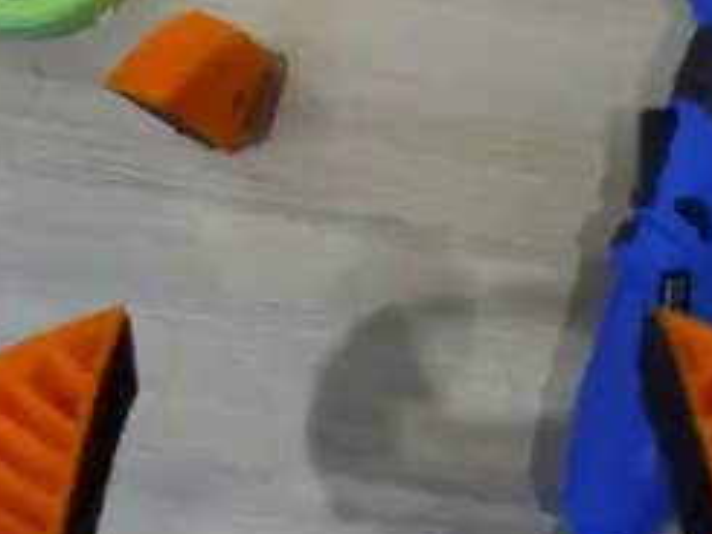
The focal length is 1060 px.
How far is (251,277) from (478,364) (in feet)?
0.298

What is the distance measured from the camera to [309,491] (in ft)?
1.297

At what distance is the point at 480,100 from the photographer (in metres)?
0.394

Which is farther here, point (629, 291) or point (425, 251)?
point (425, 251)

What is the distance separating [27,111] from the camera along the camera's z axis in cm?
41.3

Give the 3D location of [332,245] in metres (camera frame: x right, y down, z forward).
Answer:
(-0.009, -0.008, 0.398)

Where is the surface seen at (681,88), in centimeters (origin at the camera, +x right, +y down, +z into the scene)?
(11.0, -6.0, 35.7)

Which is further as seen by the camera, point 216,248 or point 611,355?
point 216,248

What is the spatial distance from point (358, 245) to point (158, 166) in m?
0.082

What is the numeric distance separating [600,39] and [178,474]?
8.89 inches

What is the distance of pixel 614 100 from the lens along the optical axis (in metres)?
0.388

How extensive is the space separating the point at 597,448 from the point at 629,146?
114mm

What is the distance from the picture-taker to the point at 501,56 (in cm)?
39.3

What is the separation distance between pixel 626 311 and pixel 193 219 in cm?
16.4

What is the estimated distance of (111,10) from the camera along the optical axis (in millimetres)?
410

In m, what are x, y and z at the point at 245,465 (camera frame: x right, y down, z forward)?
(-0.041, 0.075, 0.399)

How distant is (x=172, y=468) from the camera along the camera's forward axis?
0.402m

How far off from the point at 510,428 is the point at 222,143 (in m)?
0.147

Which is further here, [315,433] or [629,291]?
[315,433]

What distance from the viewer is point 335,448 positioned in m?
0.395

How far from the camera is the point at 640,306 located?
1.132ft
